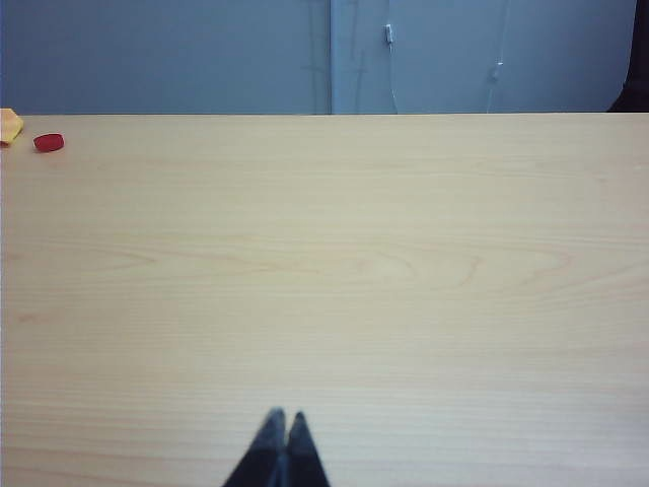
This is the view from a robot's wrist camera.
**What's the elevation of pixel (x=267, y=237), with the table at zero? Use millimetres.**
Approx. 0 mm.

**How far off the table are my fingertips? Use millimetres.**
Approx. 133 mm.

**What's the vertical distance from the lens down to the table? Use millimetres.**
Approx. 216 mm.

